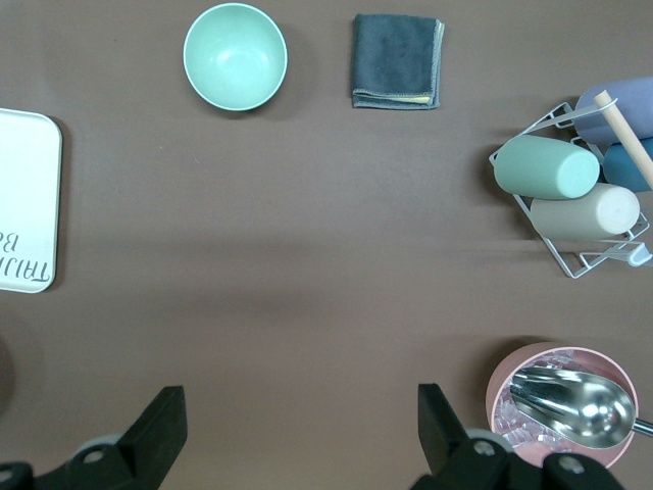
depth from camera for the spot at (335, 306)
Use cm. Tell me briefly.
About 60.5 centimeters.
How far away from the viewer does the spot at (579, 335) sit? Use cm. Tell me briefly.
I'd estimate 60.7 centimeters.
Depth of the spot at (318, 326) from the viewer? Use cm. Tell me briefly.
About 60.9 centimeters.
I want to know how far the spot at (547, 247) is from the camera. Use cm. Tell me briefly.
That's 59.2 centimeters.
